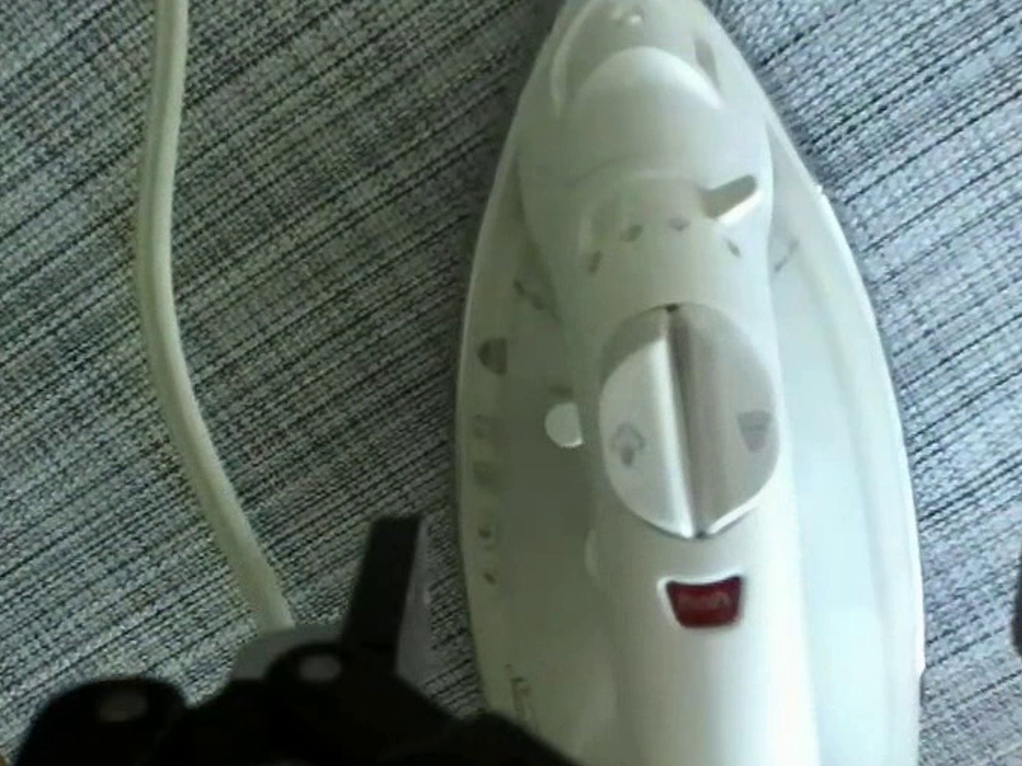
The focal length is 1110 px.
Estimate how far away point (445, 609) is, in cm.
30.8
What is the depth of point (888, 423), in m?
0.258
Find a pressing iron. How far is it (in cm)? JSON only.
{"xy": [682, 457], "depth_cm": 16.5}
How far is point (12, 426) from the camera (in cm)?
30.4
